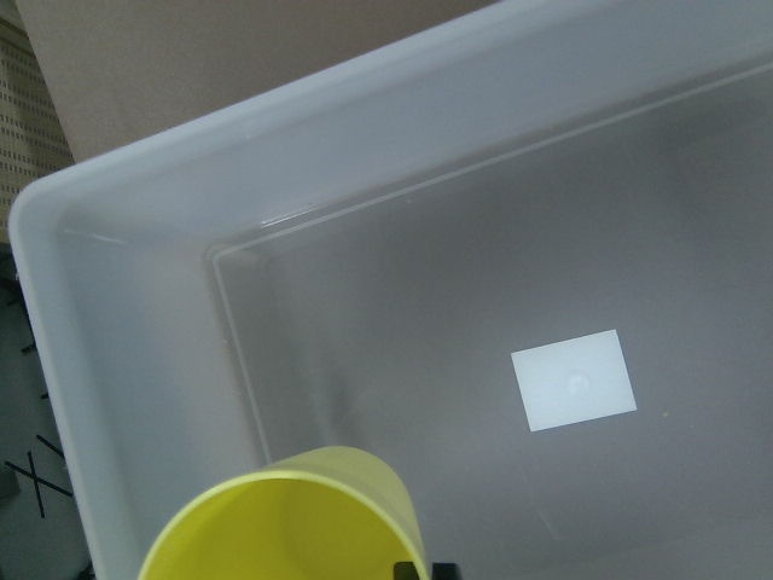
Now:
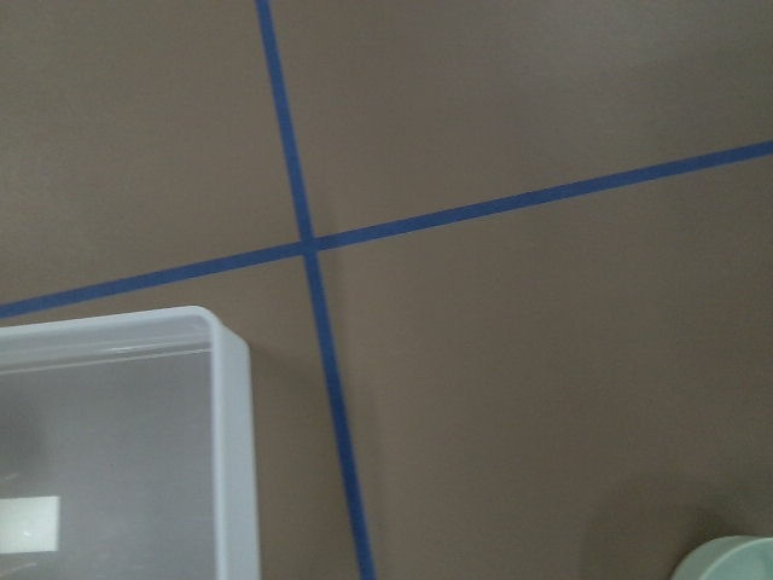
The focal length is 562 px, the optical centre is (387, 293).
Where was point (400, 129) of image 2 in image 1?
out of view
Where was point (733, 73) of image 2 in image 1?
out of view
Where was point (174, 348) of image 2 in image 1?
[736, 68]
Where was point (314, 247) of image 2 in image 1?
out of view
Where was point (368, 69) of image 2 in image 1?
out of view
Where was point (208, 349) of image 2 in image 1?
out of view
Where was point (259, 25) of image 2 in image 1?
out of view
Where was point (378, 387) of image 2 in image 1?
out of view
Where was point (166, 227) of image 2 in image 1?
out of view
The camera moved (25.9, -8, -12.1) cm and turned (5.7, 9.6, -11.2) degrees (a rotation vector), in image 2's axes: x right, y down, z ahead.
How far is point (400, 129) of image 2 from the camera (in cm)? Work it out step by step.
Same point in image 1: out of view, so can't triangulate
Depth ≈ 40.5 cm
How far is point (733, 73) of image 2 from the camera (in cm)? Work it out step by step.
Same point in image 1: out of view, so can't triangulate
Depth ≈ 41.3 cm
